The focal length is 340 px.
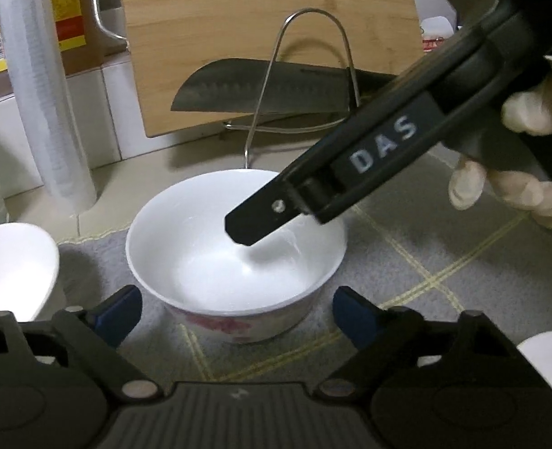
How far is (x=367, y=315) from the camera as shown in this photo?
0.111 m

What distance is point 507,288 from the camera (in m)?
0.197

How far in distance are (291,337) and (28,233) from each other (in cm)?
16.4

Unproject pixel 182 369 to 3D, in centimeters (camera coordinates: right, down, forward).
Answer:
(-4.7, 7.6, 15.8)

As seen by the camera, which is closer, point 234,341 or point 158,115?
point 234,341

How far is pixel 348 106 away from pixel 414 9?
18.9 cm

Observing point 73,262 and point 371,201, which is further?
point 371,201

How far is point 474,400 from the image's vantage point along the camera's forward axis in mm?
52

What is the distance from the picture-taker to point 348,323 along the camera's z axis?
0.406ft

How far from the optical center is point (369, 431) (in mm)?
49

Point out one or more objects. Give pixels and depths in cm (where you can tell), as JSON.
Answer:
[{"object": "bamboo board", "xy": [265, 11], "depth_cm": 26.2}, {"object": "film roll", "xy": [39, 78]}]

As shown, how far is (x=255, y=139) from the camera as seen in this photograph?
1.206ft

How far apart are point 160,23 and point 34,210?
211 millimetres

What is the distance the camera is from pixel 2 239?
6.20 inches

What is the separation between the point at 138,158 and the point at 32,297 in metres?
0.211

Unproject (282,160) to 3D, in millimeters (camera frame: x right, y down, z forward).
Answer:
(7, -63, 331)

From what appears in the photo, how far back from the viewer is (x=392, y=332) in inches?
3.35

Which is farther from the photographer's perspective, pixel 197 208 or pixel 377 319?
pixel 197 208
